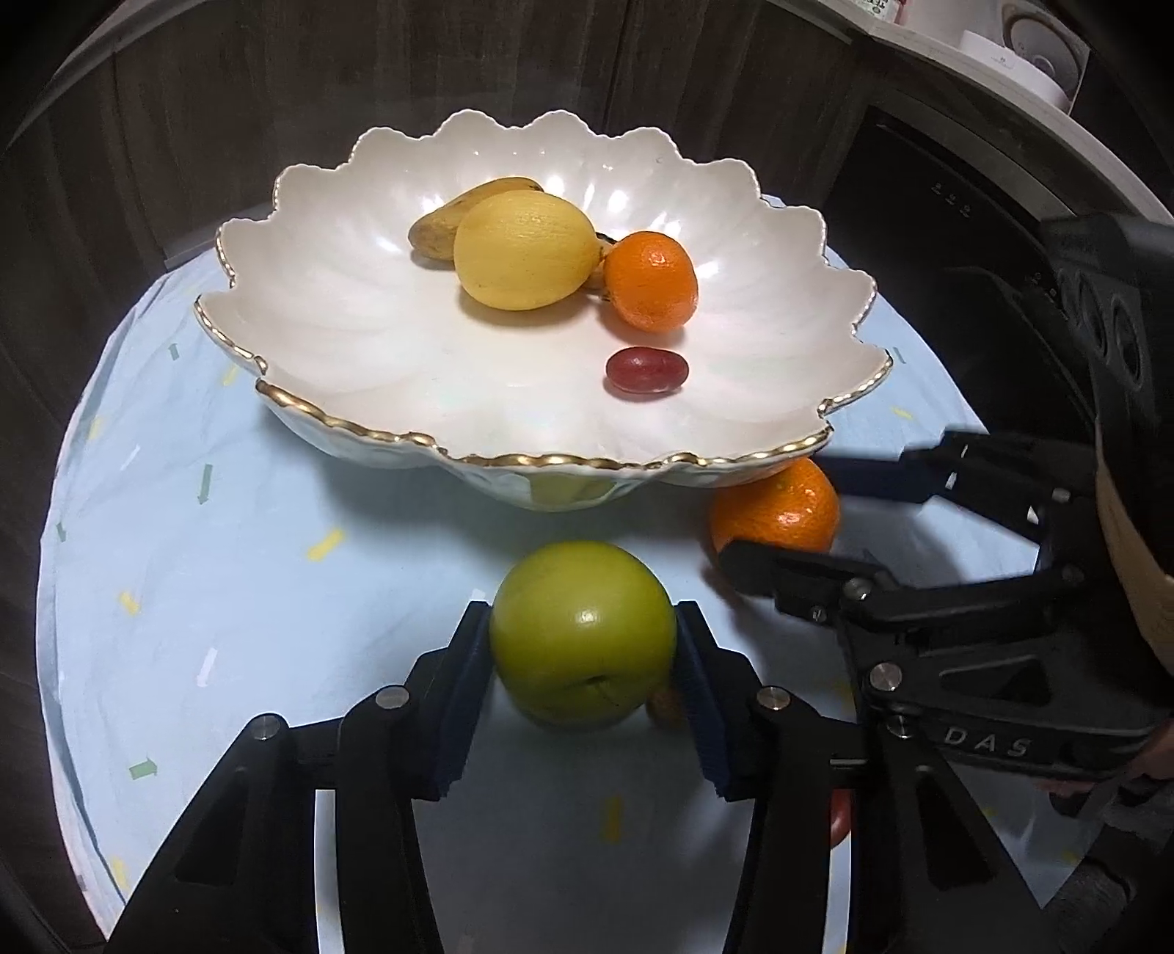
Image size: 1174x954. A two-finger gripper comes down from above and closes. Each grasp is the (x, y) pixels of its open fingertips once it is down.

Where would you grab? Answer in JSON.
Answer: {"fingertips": [[561, 365], [721, 401]]}

